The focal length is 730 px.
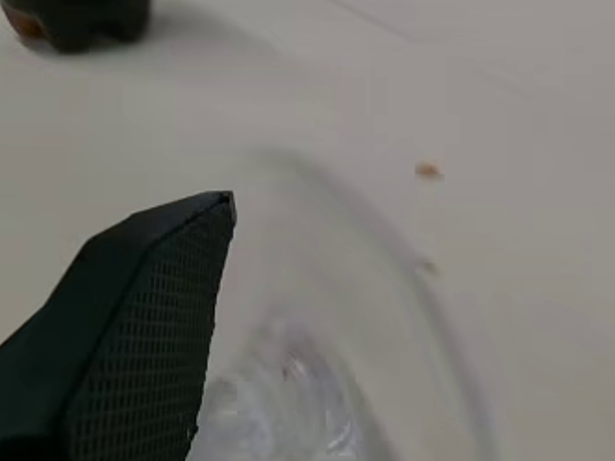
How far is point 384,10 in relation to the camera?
356mm

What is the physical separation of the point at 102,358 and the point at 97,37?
0.858ft

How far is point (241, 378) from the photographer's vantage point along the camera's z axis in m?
0.16

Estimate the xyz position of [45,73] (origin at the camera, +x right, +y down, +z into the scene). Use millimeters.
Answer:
(-96, -59, 281)

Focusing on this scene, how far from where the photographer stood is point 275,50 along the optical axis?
307mm

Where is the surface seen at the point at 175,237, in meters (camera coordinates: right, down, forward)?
(-0.014, 0.001, 0.083)

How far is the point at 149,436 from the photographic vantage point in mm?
75

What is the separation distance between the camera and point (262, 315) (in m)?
0.17

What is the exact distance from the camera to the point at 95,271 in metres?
0.08

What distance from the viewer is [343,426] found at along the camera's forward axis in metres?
0.15

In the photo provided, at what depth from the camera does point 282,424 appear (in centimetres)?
15.2

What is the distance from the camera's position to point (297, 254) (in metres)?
0.19

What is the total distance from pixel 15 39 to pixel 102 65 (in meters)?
0.04

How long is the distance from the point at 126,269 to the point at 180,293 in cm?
1.1

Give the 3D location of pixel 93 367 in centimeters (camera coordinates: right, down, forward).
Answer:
(-1.7, 1.1, 6.5)
